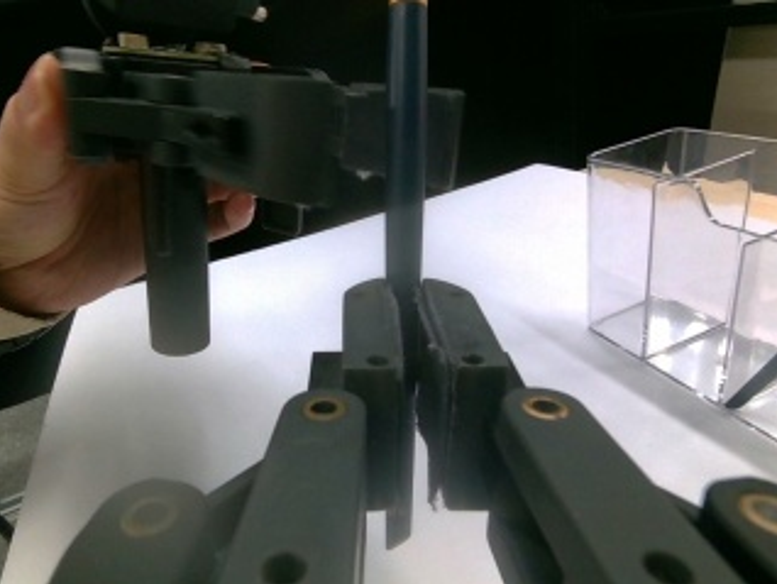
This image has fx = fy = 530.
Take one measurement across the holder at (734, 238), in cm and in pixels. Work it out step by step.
Physical size ≈ 12.7 cm
Edges: (733, 135), (733, 411)
Size in pixels = 411 - 135 = 276 px
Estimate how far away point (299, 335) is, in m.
0.357
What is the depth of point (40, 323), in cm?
23.7
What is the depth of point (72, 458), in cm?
29.0
